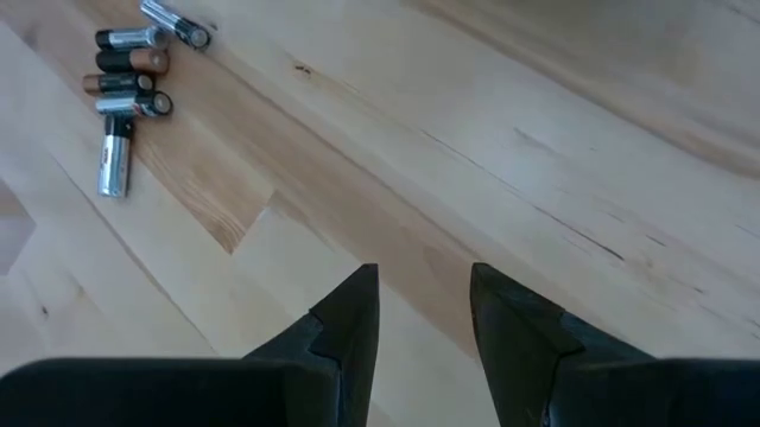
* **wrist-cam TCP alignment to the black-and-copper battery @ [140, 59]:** Left: 15.8 centimeters / up: 6.5 centimeters.
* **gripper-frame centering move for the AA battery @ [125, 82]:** Left: 16.8 centimeters / up: 5.2 centimeters.
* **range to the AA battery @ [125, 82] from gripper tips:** 23.0 centimeters.
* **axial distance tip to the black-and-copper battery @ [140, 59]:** 15.1 centimeters.
